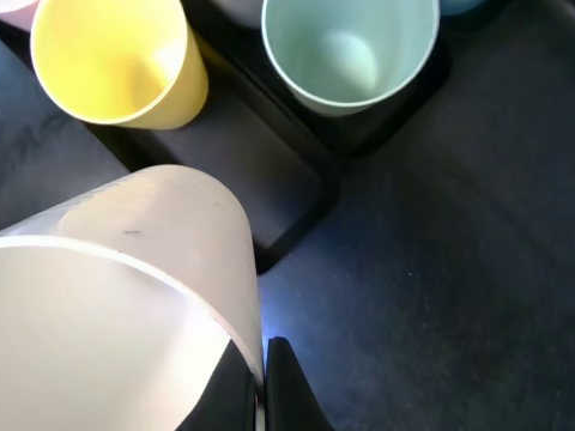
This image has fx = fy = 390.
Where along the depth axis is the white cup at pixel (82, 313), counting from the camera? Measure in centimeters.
Estimated at 12.5cm.
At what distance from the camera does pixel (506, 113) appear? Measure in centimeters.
Approximately 27.2cm.
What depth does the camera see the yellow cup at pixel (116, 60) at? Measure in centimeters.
24.0cm.
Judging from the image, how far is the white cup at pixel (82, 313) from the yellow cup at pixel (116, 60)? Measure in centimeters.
roughly 17.8cm
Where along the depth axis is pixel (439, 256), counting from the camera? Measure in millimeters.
Close to 280mm.
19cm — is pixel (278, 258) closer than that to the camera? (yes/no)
No.
